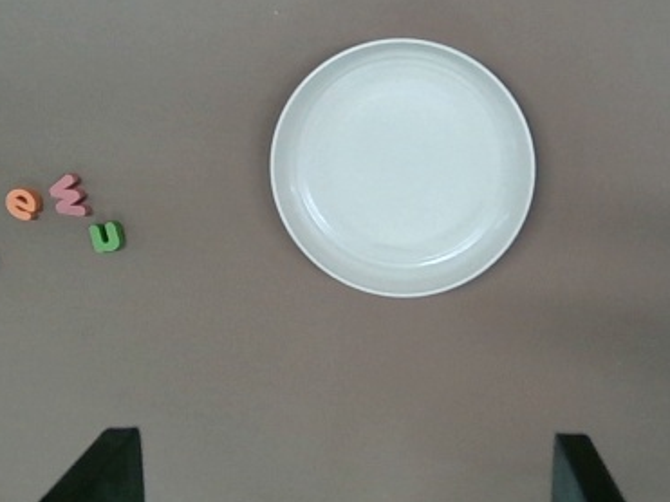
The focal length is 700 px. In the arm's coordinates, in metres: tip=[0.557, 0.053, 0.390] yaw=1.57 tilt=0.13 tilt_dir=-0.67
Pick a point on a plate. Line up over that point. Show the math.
Plate: at (401, 147)
Spot straight below the gripper: (421, 162)
Gap right in the picture ≈ -0.016 m
Gap up in the picture ≈ 0.012 m
Picture right, in the arm's axes = (cos(yaw), sin(yaw)) = (cos(1.57), sin(1.57)) = (0.001, 1.000)
Picture up, in the arm's axes = (-sin(yaw), cos(yaw)) = (-1.000, 0.001)
Move = gap right · picture right + gap up · picture up = -0.016 · (0.001, 1.000) + 0.012 · (-1.000, 0.001) = (-0.012, -0.016) m
Goal = tip + move = (0.557, 0.053) + (-0.012, -0.016) = (0.545, 0.037) m
Distance to move = √((-0.012)² + (-0.016)²) = 0.02000 m
Lined up before moving (within 0.02 m)? 0.02000 ≥ 0.02, so no
